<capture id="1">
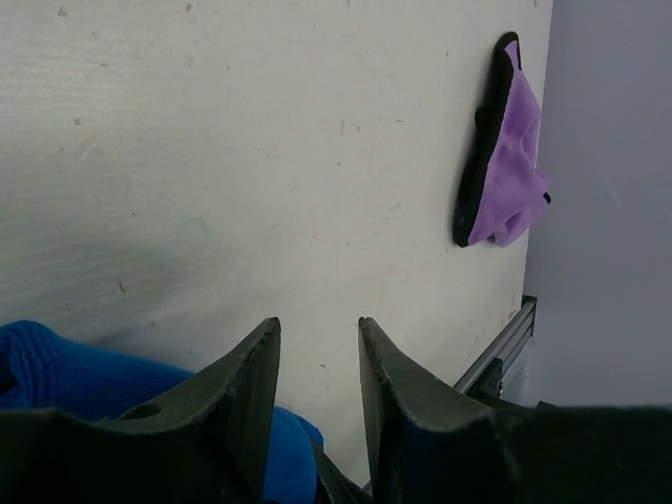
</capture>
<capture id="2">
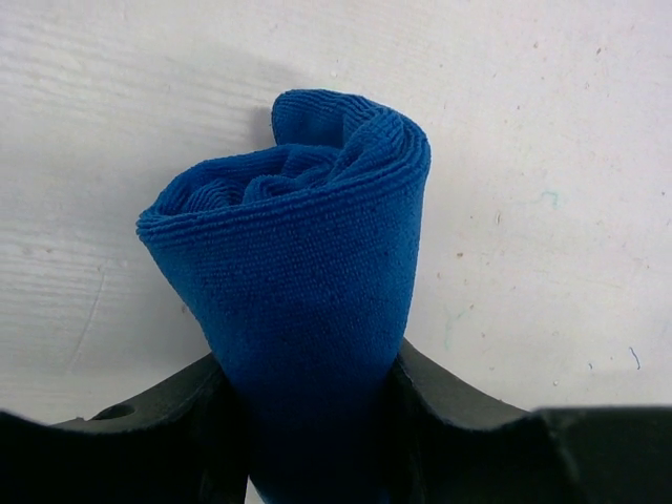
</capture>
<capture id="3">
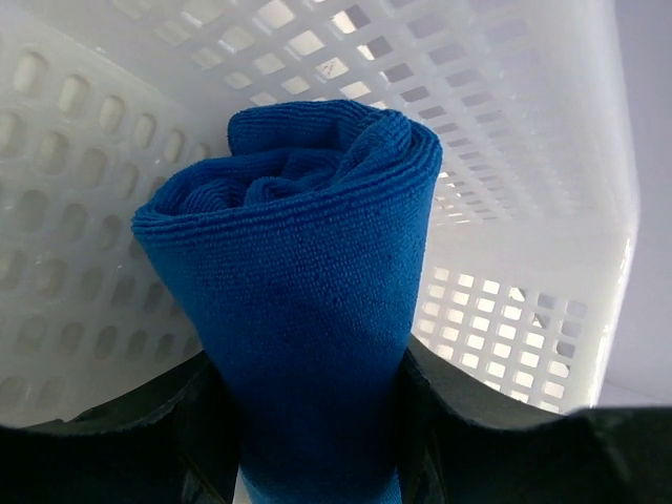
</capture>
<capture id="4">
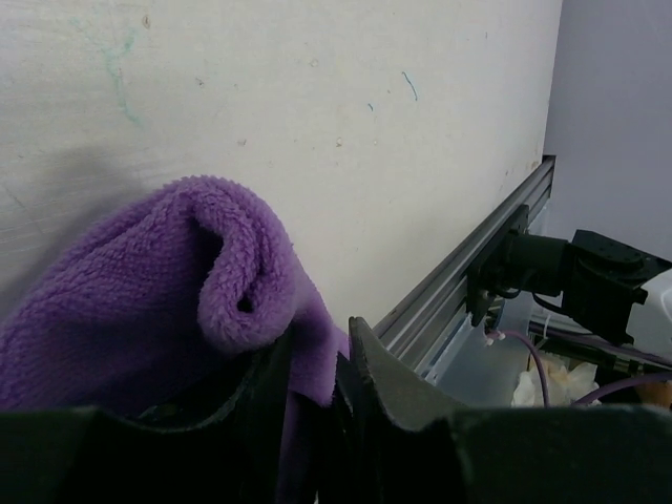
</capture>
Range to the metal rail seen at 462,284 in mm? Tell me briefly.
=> About 375 mm.
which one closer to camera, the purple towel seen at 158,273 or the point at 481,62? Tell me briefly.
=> Pretty sure it's the purple towel seen at 158,273.
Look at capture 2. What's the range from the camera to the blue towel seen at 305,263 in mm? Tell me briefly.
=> About 78 mm from the camera.
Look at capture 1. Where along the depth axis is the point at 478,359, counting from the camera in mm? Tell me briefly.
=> Looks like 517 mm.
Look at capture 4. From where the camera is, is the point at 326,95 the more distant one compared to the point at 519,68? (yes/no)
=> no
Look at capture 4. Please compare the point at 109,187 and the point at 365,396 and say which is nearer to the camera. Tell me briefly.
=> That would be the point at 365,396.
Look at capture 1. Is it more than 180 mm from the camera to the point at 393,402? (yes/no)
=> no
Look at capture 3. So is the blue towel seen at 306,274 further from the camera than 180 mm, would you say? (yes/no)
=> no
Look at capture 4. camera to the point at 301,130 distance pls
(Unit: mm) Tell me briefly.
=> Around 160 mm.
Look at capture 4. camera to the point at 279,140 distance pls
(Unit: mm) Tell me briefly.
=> I'd say 151 mm.
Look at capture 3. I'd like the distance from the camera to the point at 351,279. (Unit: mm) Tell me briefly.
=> The camera is 79 mm from the point at 351,279.
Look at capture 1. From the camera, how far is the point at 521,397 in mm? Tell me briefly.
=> Depth: 754 mm.
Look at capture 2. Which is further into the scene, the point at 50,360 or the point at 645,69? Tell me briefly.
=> The point at 645,69 is further away.
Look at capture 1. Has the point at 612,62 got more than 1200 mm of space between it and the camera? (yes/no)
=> no
